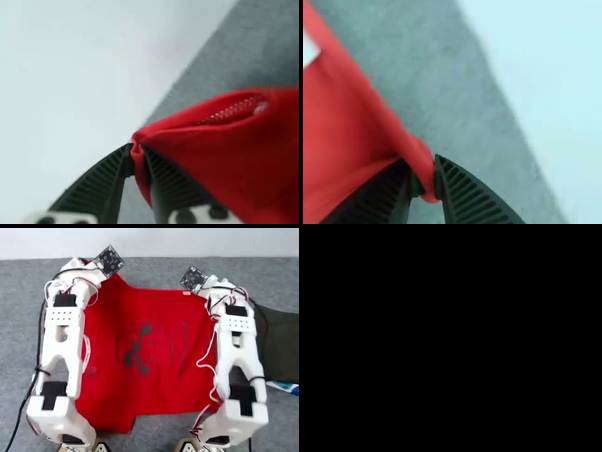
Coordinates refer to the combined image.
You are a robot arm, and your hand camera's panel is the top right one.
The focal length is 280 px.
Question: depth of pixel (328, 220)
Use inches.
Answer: about 3.3 inches

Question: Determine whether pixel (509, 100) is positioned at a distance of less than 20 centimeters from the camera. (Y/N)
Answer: N

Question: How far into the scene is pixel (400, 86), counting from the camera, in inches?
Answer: about 10.0 inches

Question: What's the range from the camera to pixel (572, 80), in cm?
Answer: about 33.0 centimeters

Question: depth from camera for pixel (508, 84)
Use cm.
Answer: about 37.2 centimeters

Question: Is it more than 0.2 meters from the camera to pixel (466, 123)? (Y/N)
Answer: Y

